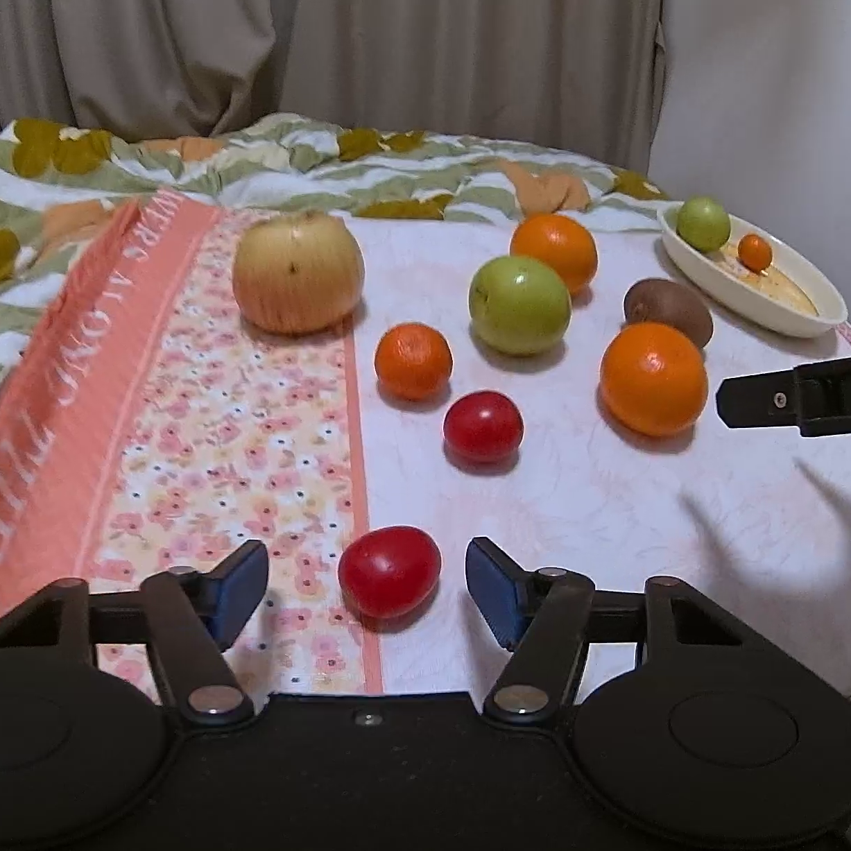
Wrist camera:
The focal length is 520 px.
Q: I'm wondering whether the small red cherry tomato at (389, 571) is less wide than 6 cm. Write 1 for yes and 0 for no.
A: 1
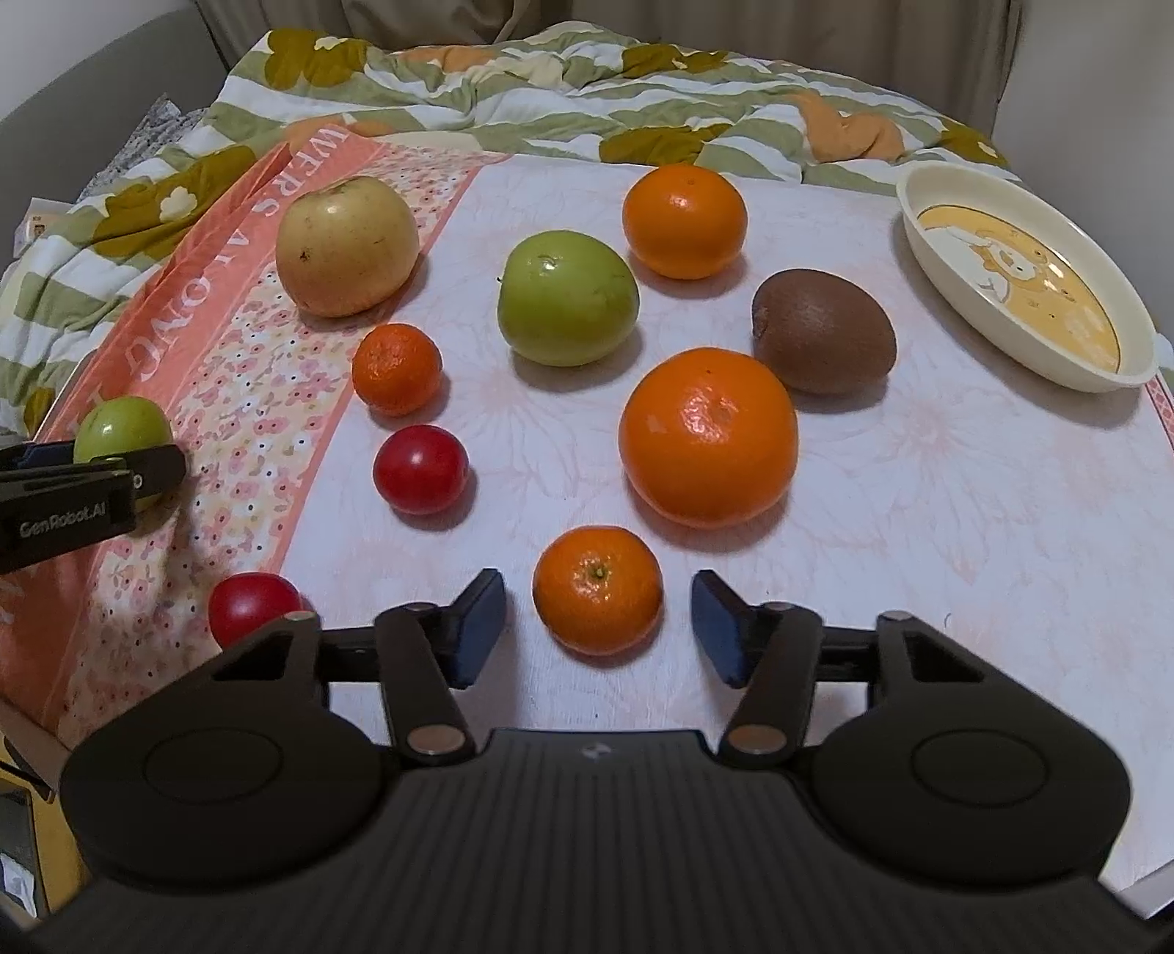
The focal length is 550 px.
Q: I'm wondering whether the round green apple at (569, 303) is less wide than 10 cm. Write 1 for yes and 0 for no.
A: 1
